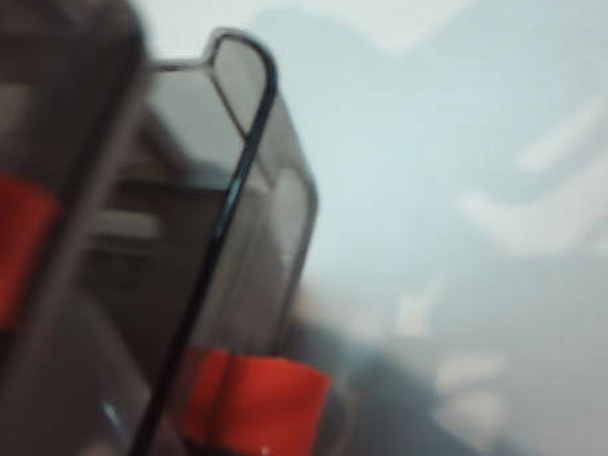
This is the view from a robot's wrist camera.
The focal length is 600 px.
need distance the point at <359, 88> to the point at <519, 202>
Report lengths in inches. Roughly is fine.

3

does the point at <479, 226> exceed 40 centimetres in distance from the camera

no

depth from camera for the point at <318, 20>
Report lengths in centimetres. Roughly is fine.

25

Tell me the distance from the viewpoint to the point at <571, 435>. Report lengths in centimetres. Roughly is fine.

15

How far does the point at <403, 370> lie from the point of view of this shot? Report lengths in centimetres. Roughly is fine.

17

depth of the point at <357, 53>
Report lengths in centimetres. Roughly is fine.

24

